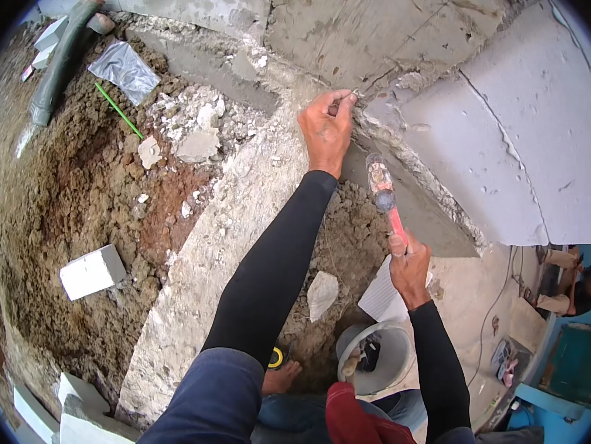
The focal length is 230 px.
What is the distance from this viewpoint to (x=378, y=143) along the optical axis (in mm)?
402

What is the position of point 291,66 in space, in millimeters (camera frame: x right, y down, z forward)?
(-8, -284, 345)

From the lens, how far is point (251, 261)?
0.276 m

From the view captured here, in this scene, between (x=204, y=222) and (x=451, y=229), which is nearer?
(x=204, y=222)

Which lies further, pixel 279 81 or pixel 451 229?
pixel 451 229

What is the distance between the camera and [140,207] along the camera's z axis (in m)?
0.479

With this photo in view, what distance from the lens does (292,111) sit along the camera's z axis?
0.382 meters

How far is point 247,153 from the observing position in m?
0.361

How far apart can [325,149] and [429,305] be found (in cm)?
32.7

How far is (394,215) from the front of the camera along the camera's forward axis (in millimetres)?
298

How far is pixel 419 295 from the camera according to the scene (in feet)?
1.109

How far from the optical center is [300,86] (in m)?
0.372

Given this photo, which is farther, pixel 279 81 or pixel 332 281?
pixel 332 281

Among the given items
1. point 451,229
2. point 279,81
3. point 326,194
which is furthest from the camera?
point 451,229

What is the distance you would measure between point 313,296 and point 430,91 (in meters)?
0.473

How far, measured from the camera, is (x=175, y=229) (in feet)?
1.602

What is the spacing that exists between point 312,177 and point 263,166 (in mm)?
92

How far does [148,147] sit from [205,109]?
0.191 m

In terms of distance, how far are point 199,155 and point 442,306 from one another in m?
1.156

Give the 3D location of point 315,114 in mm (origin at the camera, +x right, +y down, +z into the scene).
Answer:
(29, -160, 310)

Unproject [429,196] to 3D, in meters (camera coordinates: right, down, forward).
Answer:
(0.303, -0.061, 0.446)

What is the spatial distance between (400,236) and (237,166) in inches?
11.12

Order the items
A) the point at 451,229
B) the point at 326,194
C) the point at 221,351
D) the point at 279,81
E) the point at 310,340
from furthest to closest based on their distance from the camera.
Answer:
the point at 310,340
the point at 451,229
the point at 279,81
the point at 326,194
the point at 221,351
